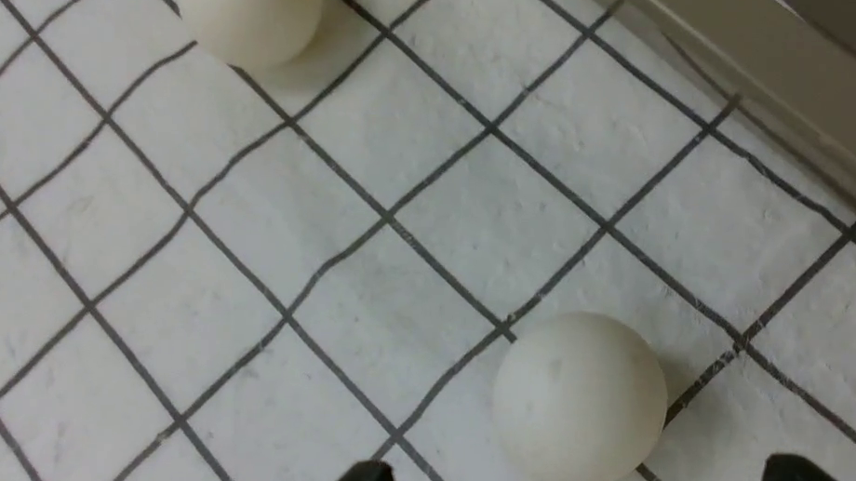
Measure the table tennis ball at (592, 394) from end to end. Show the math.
True span ≈ 3.9 cm
Endpoints: (502, 440), (658, 362)
Span in the image = √((658 − 502)² + (440 − 362)²) = 174 px
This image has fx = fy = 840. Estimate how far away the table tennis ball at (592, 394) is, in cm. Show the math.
Distance = focal length × true span ÷ span in the image = 840 × 3.9 ÷ 174 = 18.8 cm
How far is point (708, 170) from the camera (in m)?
0.23
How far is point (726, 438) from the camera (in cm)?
20.4
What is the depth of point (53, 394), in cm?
23.7
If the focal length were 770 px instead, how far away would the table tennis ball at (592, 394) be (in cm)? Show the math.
Distance = focal length × true span ÷ span in the image = 770 × 3.9 ÷ 174 = 17.3 cm
